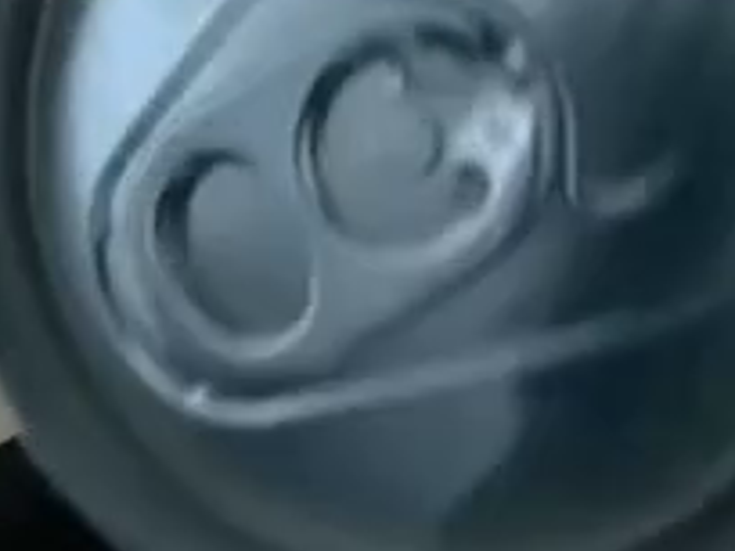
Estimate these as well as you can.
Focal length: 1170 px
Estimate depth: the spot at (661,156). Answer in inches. approx. 2.3 inches
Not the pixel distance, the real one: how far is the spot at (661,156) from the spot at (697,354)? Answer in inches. approx. 0.4 inches
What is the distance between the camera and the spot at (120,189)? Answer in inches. approx. 2.6 inches
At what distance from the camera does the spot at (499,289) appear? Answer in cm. approx. 6.2 centimeters
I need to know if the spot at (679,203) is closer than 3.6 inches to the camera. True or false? true
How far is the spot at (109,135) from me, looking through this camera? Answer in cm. approx. 6.7 centimeters
